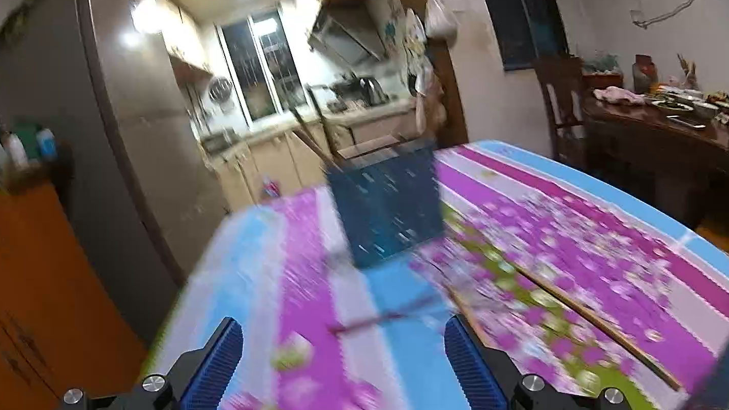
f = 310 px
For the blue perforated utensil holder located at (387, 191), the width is 0.133 metres.
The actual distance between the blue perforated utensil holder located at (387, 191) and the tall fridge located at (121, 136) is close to 0.777 metres.
